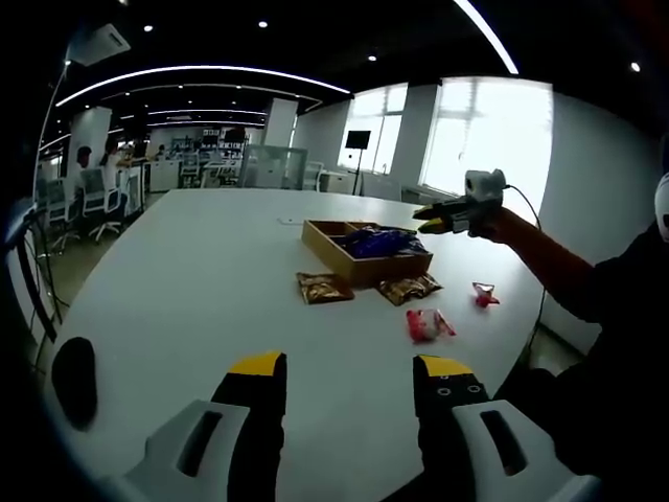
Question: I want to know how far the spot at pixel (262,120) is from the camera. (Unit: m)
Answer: 4.848

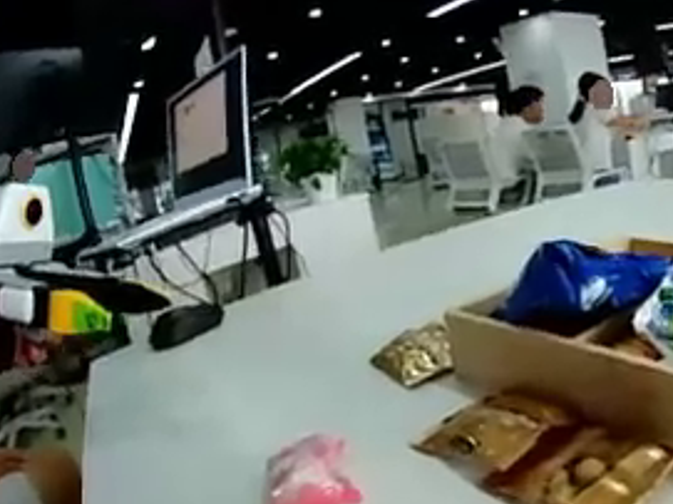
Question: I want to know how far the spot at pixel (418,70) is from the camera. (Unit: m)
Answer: 5.448

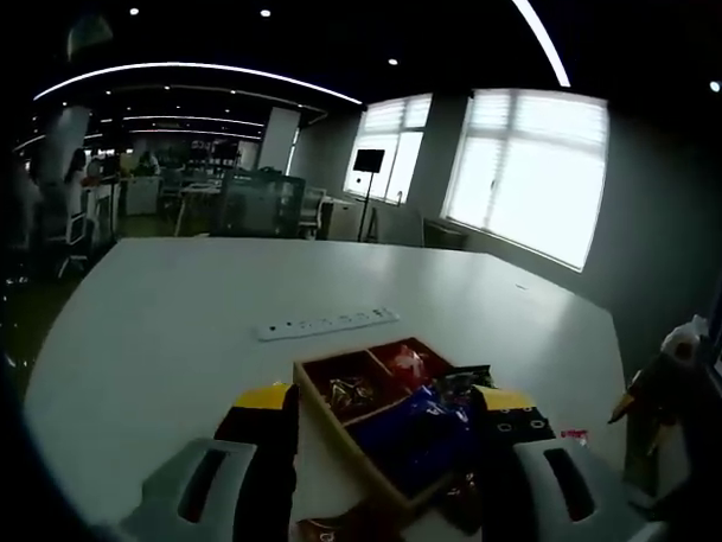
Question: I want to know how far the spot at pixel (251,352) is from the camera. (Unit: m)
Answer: 0.324

